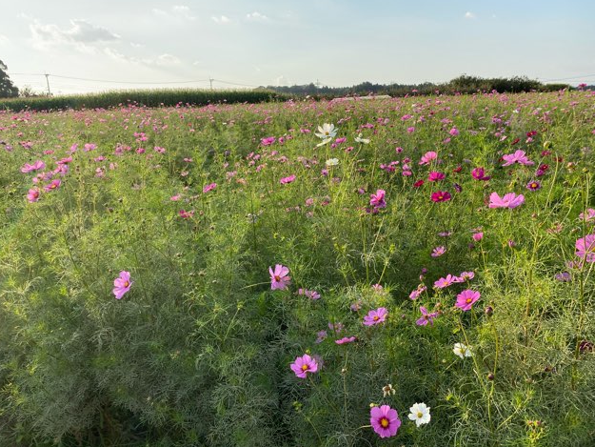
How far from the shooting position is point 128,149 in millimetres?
3669

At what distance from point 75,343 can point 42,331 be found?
0.14m

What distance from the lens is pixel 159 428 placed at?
5.59 feet

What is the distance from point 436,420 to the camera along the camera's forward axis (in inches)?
52.5

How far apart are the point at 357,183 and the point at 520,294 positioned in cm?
165

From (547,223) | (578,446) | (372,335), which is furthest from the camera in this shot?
(547,223)

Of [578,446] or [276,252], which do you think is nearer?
[578,446]

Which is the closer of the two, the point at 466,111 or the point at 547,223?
the point at 547,223

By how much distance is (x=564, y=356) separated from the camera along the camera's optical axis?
50.3 inches

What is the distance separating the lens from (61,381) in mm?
1643

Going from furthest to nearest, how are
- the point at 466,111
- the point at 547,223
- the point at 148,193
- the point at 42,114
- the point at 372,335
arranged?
the point at 42,114 → the point at 466,111 → the point at 148,193 → the point at 547,223 → the point at 372,335

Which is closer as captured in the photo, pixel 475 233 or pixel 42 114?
pixel 475 233

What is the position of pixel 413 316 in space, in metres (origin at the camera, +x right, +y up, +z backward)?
(0.47, -0.37, -1.60)

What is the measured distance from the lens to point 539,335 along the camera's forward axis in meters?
1.40

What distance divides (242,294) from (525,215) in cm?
156

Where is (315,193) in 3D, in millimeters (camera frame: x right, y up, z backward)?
(128, 210, -2822)

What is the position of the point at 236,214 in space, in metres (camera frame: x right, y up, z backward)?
(-0.36, 0.05, -2.34)

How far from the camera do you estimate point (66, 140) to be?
4.58m

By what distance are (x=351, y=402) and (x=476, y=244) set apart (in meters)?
1.23

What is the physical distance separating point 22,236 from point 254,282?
1.37 meters

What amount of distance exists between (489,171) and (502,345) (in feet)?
5.51

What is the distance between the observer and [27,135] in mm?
5780

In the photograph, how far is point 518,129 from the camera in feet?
14.9
